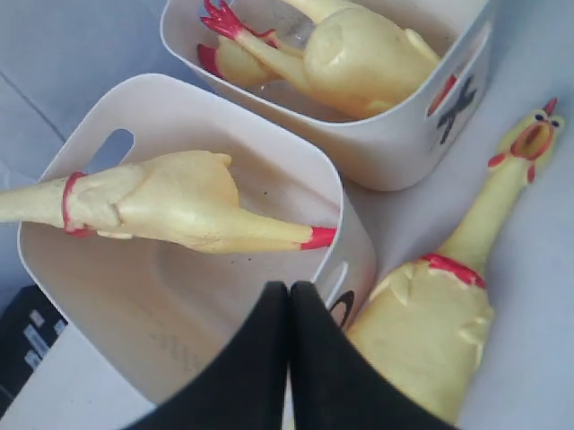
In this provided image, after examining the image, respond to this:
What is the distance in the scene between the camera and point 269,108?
30.3 centimetres

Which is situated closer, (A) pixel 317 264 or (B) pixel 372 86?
(B) pixel 372 86

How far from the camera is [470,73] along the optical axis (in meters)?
0.316

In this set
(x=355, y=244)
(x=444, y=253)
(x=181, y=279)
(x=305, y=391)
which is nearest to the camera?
(x=305, y=391)

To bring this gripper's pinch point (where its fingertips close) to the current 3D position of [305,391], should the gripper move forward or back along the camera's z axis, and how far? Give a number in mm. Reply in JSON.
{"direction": "back", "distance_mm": 47}

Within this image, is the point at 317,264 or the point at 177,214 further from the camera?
the point at 317,264

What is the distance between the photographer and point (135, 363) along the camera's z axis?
0.281 meters

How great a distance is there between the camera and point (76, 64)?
19.86 inches

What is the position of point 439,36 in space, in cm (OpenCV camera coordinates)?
(13.2, -13.6, 38.2)

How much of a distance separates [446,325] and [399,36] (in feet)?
0.704

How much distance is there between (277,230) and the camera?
329mm

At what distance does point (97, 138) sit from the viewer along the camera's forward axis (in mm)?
382

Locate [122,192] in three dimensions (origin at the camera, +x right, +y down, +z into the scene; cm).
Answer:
(-11.9, -0.2, 32.2)

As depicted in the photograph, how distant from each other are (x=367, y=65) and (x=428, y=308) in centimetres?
18.2

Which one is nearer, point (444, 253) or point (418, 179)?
point (444, 253)

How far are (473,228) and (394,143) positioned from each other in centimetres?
8.8

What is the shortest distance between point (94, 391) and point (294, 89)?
36.2cm

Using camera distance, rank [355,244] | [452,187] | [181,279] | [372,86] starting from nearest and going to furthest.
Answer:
[355,244] < [372,86] < [452,187] < [181,279]

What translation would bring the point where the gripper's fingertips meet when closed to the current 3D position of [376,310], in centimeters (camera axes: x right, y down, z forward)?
(6.0, 4.7, 18.2)

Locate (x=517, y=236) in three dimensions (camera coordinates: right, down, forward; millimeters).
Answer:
(177, 32, 342)

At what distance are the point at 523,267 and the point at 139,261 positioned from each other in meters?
0.346

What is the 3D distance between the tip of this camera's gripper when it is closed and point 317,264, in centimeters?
27.9

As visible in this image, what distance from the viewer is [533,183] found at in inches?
13.90

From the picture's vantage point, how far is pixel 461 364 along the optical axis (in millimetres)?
274

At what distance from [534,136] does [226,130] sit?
234 millimetres

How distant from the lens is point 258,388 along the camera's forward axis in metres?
0.069

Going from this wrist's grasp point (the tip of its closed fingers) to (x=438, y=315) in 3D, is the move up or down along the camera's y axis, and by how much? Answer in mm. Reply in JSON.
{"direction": "down", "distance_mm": 46}
